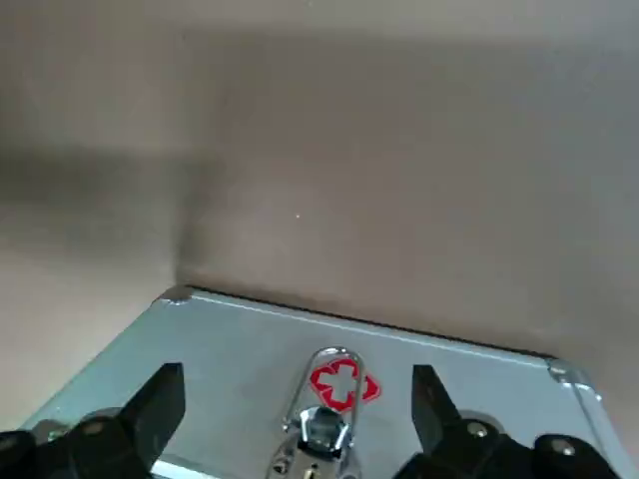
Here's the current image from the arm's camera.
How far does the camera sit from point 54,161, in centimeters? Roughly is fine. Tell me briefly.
Point 54,161 has a depth from the camera of 23 cm.
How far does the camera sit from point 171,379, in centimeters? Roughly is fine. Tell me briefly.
Point 171,379 has a depth from the camera of 13 cm.
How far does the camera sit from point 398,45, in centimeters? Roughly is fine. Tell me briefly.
Point 398,45 has a depth from the camera of 16 cm.
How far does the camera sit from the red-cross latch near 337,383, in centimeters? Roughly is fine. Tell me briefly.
The red-cross latch near 337,383 has a depth from the camera of 18 cm.
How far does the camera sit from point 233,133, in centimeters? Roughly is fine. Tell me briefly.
Point 233,133 has a depth from the camera of 20 cm.
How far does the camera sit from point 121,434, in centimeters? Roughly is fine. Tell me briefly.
Point 121,434 has a depth from the camera of 9 cm.
